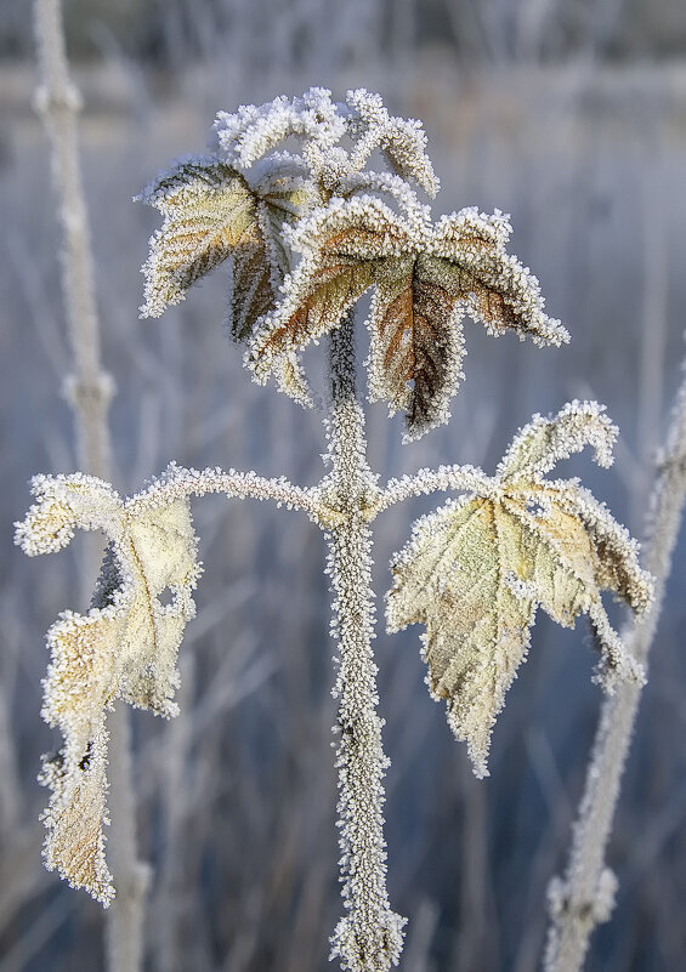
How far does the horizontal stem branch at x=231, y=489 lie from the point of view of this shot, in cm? 20.2
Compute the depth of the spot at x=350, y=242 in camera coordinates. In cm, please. 19.2
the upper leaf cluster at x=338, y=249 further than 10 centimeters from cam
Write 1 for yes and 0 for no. 1
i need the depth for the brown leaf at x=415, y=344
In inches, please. 8.1
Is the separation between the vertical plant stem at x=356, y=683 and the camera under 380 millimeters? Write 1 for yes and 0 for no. 1
